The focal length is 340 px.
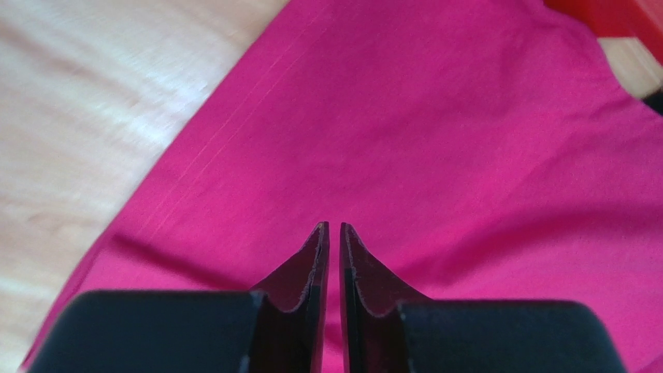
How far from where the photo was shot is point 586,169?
9.10 inches

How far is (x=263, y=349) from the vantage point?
0.120ft

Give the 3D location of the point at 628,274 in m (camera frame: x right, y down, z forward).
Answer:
(0.229, 0.066, 0.260)

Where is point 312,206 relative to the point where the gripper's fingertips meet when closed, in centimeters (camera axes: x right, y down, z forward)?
(-1.4, -0.9, 5.8)

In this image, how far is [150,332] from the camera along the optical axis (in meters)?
0.03

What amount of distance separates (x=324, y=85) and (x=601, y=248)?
0.762ft

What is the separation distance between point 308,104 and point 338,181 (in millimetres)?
49

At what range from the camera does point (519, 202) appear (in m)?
0.23

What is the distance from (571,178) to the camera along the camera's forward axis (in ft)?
0.76

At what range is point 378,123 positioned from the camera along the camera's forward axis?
19.6 centimetres

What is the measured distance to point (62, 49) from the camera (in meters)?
0.15

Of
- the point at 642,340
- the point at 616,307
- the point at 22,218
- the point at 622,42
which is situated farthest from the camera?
the point at 642,340

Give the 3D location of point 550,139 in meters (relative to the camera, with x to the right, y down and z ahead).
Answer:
(0.140, -0.033, 0.218)

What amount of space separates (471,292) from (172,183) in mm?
210

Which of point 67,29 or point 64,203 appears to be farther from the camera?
point 64,203

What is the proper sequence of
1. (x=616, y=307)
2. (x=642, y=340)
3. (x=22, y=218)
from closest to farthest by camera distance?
(x=22, y=218) < (x=616, y=307) < (x=642, y=340)

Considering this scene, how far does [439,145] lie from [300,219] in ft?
0.32

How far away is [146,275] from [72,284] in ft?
0.14

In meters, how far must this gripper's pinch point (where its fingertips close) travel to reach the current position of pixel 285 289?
0.07

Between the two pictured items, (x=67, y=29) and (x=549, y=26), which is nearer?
(x=67, y=29)

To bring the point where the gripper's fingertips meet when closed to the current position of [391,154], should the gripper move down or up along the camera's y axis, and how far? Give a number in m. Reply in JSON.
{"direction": "up", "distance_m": 0.040}

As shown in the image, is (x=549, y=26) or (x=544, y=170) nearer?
(x=549, y=26)

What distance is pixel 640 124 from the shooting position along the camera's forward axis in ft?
0.74

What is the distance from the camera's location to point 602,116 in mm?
218

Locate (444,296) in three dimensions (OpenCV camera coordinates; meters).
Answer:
(0.078, 0.076, 0.240)

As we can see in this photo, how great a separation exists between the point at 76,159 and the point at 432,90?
0.20 metres

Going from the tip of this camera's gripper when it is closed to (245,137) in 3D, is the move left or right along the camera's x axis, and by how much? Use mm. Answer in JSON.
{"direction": "left", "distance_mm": 49}
